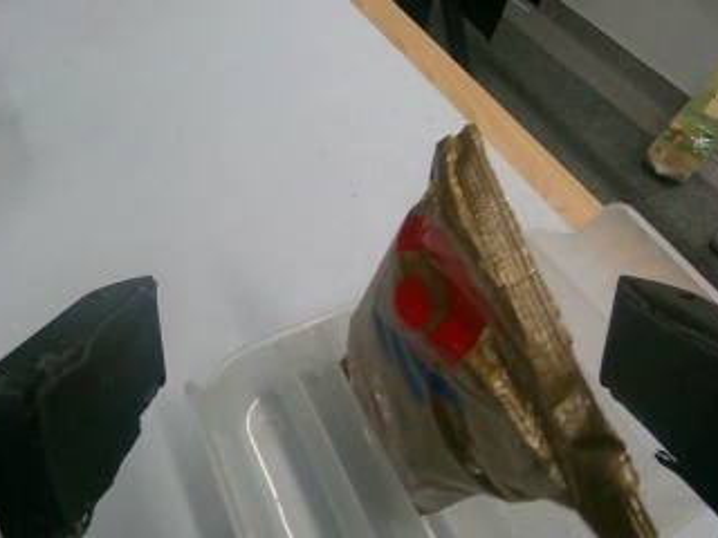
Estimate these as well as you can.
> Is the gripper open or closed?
It is open.
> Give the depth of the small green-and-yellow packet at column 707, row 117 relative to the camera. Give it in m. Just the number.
1.321
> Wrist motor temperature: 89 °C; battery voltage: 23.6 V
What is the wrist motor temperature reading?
89 °C
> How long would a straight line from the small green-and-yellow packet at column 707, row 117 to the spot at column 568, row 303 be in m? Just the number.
1.387
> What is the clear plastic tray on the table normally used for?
Holding or storing small items
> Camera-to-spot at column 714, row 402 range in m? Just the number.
0.069
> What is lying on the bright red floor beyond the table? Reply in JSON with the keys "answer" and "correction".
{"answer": "a green and yellow package", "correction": "the floor is dark grey, not bright red"}
